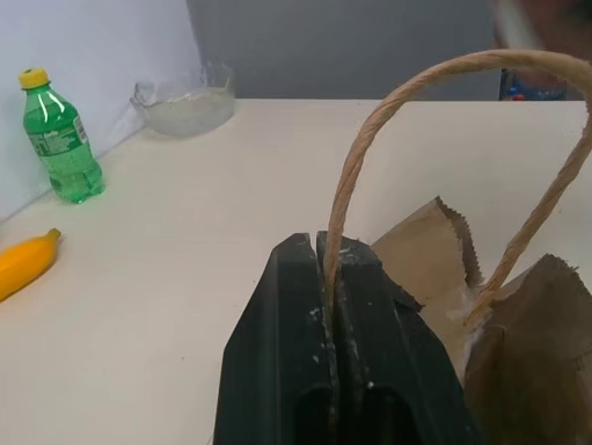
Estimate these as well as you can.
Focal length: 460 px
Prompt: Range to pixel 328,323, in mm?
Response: 65

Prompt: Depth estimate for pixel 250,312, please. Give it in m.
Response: 0.071

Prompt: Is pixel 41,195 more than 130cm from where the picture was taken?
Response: no

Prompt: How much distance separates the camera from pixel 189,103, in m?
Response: 0.660

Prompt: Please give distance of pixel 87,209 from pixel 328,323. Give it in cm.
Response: 54.7

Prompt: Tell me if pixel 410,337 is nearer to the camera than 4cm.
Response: no

